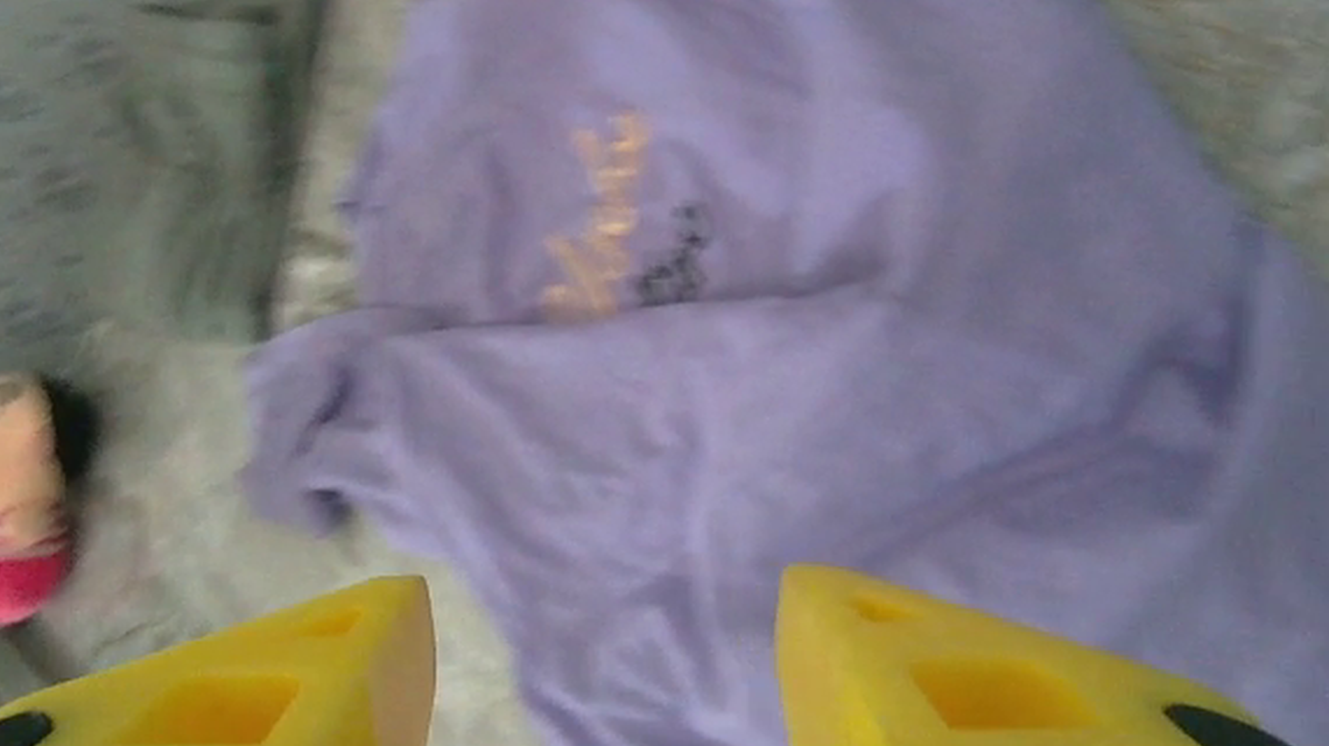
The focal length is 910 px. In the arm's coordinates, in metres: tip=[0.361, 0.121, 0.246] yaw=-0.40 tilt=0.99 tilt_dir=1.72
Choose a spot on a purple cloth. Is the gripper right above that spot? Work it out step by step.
Purple cloth: pixel (765, 80)
Where the gripper would land: (1064, 595)
Gap right in the picture ≈ -0.086 m
Gap up in the picture ≈ 0.200 m
Picture right, in the arm's axes = (cos(yaw), sin(yaw)) = (cos(-0.40), sin(-0.40)) = (0.921, -0.389)
Picture up, in the arm's axes = (-sin(yaw), cos(yaw)) = (0.389, 0.921)
Move = gap right * picture right + gap up * picture up = -0.086 * (0.921, -0.389) + 0.200 * (0.389, 0.921) = (-0.001, 0.218) m
Goal = tip + move = (0.361, 0.121) + (-0.001, 0.218) = (0.360, 0.339) m
Length of the move = sqrt((-0.001)^2 + 0.218^2) = 0.218 m
Lined up (within 0.02 m)? 0.218 >= 0.02, so no
